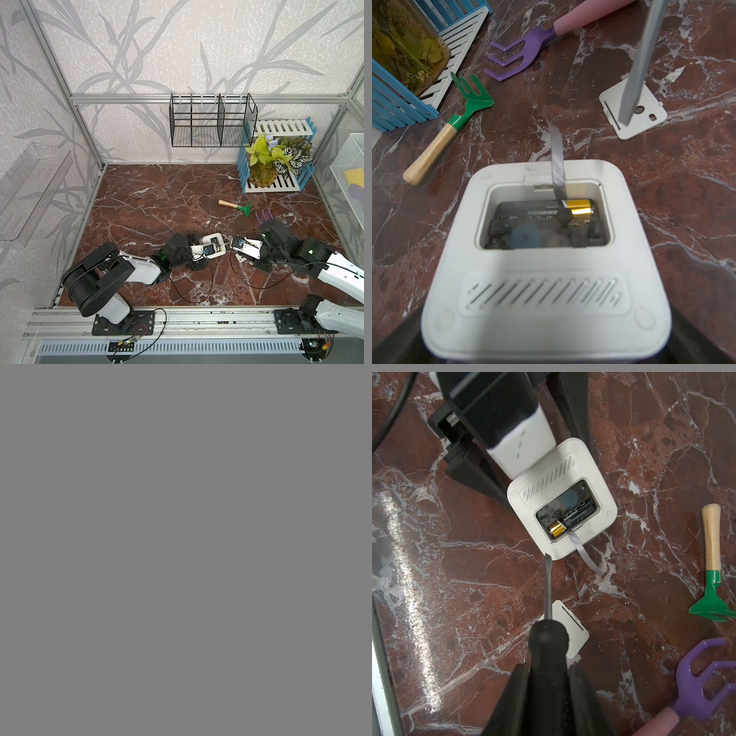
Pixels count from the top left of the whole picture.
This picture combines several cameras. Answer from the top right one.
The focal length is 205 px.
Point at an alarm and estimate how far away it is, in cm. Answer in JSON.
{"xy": [538, 330], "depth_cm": 6.2}
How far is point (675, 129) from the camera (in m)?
0.148
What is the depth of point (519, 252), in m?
0.079
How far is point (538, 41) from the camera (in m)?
0.282
